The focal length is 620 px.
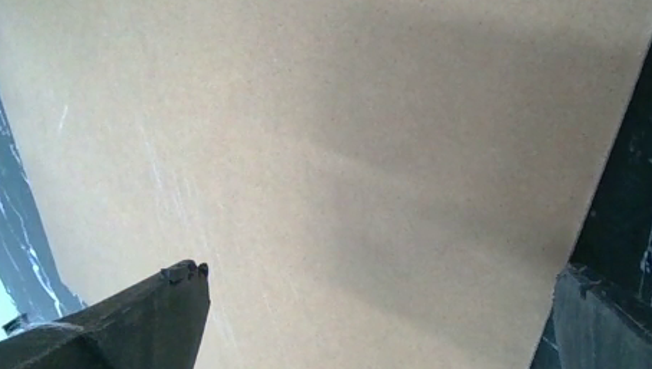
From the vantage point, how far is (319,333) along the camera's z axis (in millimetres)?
242

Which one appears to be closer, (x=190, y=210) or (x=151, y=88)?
(x=151, y=88)

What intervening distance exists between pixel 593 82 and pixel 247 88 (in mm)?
113

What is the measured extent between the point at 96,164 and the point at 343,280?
15.4 centimetres

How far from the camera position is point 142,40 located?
9.14 inches

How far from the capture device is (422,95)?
6.14 inches

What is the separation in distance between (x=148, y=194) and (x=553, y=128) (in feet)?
0.663

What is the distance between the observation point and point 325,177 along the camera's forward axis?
0.197 m

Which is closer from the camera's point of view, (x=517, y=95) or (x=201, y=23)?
(x=517, y=95)

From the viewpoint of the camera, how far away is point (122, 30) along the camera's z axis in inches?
9.43

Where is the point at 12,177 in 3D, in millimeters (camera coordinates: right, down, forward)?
(-191, -4, 410)

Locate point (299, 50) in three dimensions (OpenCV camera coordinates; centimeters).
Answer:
(-0.7, -3.8, 17.9)

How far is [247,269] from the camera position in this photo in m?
0.257

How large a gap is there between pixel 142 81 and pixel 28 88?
111mm

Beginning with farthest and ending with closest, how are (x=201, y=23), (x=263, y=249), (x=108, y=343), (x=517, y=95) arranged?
(x=263, y=249), (x=201, y=23), (x=517, y=95), (x=108, y=343)

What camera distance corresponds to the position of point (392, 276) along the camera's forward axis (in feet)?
0.643

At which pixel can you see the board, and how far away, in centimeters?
(345, 139), 18.3 centimeters

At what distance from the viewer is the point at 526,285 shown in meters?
0.160
